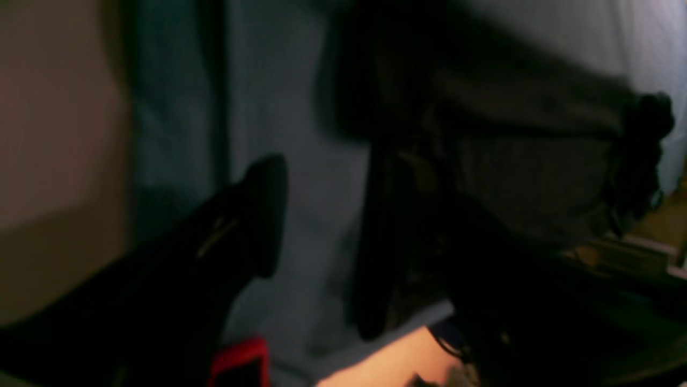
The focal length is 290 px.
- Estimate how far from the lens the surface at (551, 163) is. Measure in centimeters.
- 29.4 cm
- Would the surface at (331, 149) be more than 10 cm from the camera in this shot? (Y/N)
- Y
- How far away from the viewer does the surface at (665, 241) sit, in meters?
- 0.849 m
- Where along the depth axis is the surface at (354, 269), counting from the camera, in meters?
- 0.189 m
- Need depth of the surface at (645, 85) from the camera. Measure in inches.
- 17.3 in
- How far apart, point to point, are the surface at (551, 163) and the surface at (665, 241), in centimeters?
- 93.5 cm
